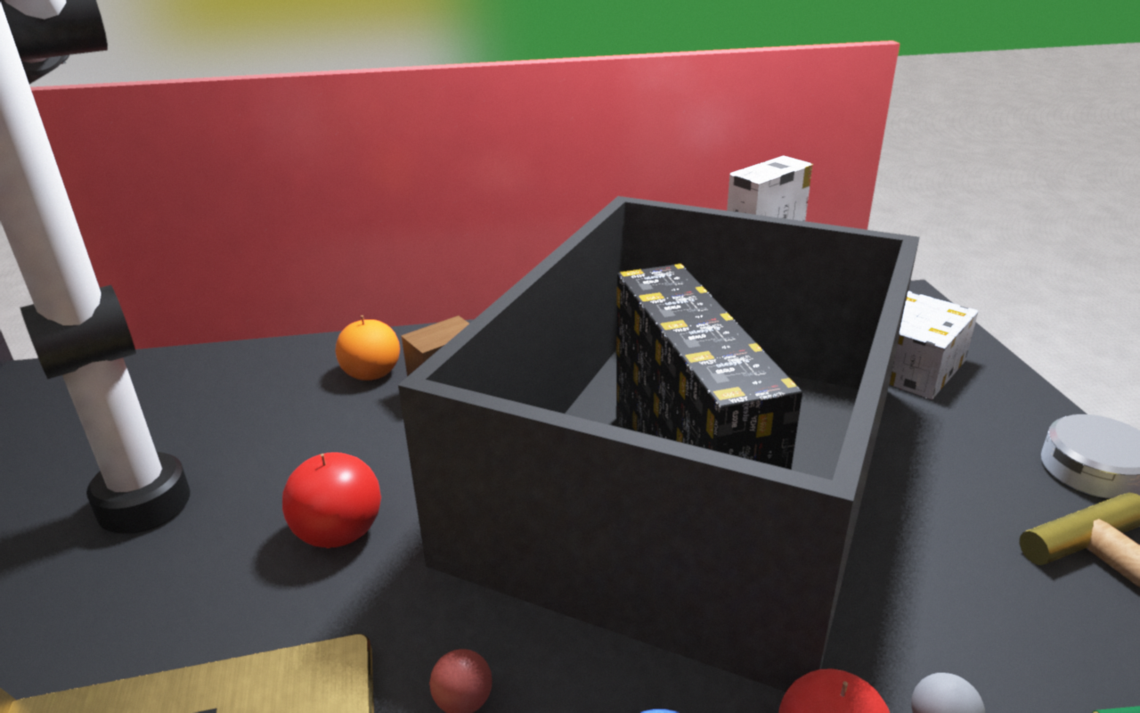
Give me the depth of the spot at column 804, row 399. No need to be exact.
83cm

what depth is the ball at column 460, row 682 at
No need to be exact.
51cm

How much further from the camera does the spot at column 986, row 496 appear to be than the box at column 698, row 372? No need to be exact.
12cm

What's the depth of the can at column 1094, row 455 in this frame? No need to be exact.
69cm

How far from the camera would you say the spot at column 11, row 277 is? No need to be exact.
260cm

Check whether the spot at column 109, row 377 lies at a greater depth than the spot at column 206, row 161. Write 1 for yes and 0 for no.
0

